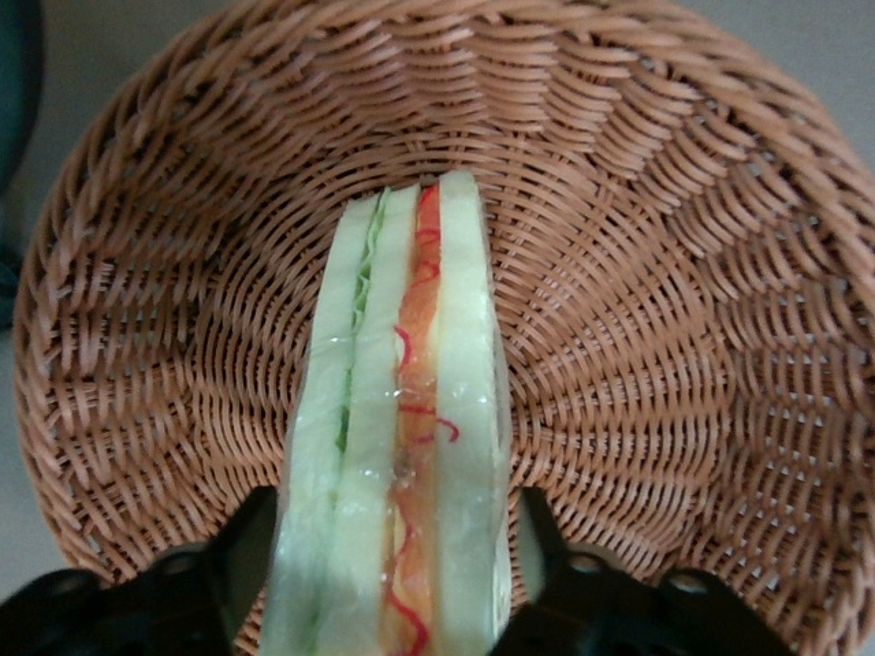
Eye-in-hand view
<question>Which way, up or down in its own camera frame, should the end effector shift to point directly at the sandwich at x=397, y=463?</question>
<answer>up</answer>
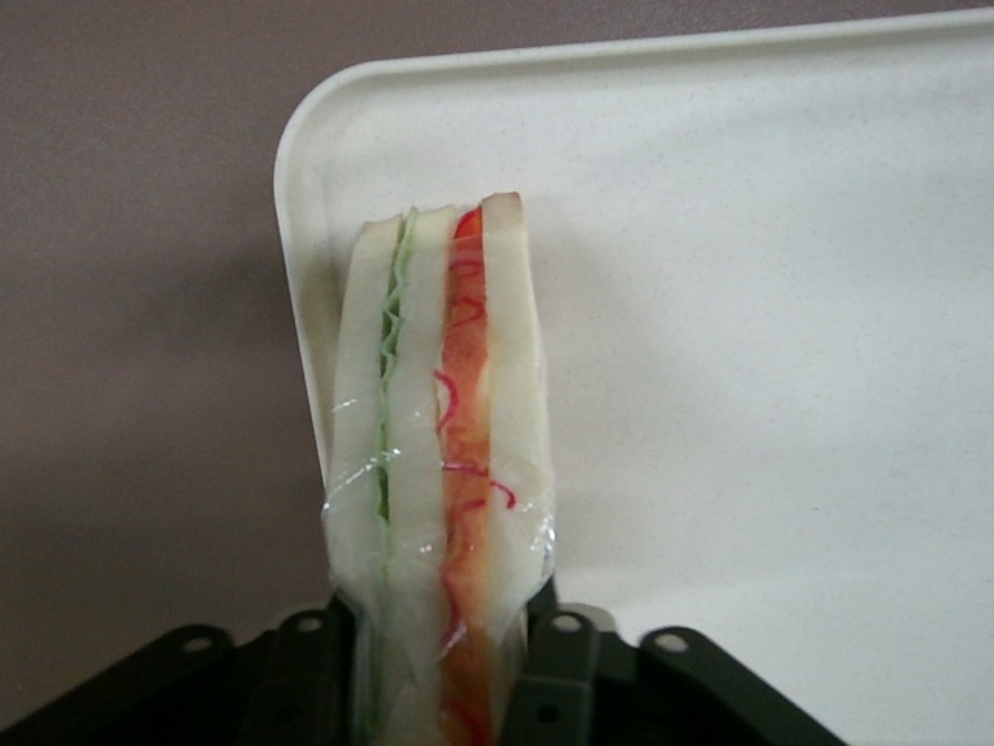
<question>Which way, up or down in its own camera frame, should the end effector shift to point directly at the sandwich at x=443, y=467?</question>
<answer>up</answer>
